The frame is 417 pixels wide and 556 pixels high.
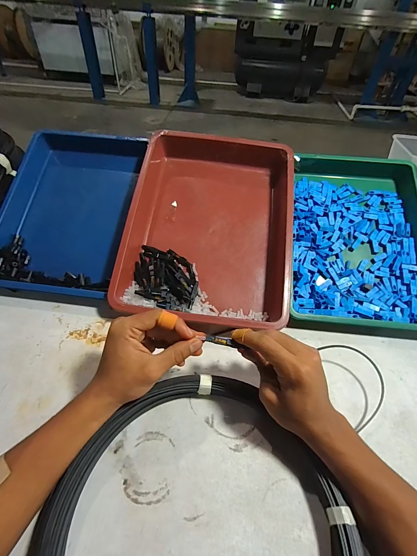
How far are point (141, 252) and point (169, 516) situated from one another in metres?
0.35

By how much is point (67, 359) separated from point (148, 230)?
0.24 metres

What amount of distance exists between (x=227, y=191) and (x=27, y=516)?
1.689 feet

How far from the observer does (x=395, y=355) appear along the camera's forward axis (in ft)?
1.31

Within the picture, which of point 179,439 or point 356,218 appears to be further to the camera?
point 356,218

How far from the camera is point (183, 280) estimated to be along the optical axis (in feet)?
1.46

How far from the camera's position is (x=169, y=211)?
0.50 metres

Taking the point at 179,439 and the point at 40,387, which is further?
the point at 40,387

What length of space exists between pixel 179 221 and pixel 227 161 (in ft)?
0.54

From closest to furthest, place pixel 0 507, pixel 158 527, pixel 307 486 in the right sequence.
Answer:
pixel 0 507 → pixel 158 527 → pixel 307 486

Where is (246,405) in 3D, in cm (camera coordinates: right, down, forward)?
(4.9, 16.3, 34.8)

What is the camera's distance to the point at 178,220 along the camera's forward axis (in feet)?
1.63

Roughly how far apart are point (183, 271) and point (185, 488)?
290mm

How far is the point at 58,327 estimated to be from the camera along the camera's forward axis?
15.93 inches

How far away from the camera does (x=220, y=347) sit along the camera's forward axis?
396mm

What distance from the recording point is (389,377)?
0.38m

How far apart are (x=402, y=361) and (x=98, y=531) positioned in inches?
16.75

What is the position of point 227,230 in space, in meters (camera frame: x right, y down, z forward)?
(0.035, -0.086, 0.492)

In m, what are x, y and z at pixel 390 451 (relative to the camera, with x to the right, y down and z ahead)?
(0.211, 0.202, 0.315)

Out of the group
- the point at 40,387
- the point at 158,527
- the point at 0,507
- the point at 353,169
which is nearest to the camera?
the point at 0,507

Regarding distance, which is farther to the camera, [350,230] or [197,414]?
[350,230]

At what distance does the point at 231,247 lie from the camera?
1.574 ft

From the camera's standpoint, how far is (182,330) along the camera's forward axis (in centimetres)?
28.9
